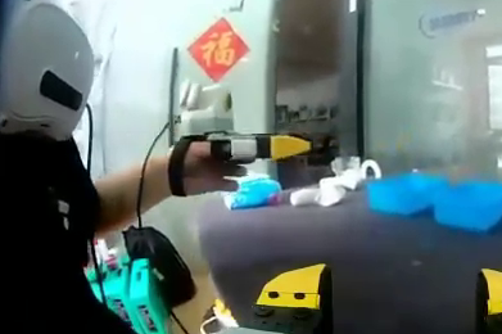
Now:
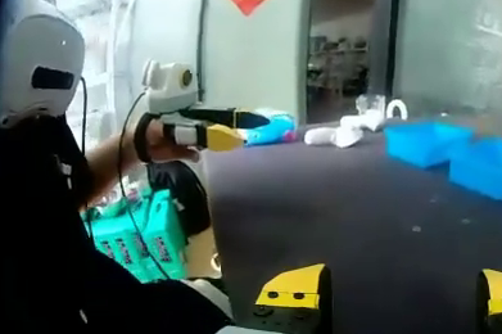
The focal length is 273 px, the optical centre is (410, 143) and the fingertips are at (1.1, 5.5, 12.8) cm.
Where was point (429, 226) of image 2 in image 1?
[425, 261]
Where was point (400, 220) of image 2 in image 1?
[395, 261]
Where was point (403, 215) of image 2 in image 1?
[397, 256]
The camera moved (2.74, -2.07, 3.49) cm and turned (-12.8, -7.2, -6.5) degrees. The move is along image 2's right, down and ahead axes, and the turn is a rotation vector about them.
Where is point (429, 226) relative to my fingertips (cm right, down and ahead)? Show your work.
In image 1: (425, 261)
Lens distortion: too large to triangulate
Estimated depth: about 32.6 cm
Right of the camera: about 2.3 cm
Down from the camera: about 10.3 cm
Offset = (right, down, depth) - fingertips = (2.3, 10.3, 32.6) - (1.1, 5.5, 12.8) = (1.2, 4.8, 19.8) cm
If I closed now, would that point be between the fingertips? no
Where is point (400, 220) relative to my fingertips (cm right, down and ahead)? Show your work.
In image 1: (395, 261)
Lens distortion: too large to triangulate
Estimated depth: about 33.6 cm
Right of the camera: about -1.3 cm
Down from the camera: about 9.8 cm
Offset = (right, down, depth) - fingertips = (-1.3, 9.8, 33.6) - (1.1, 5.5, 12.8) = (-2.4, 4.3, 20.8) cm
If I closed now, would that point be between the fingertips? no
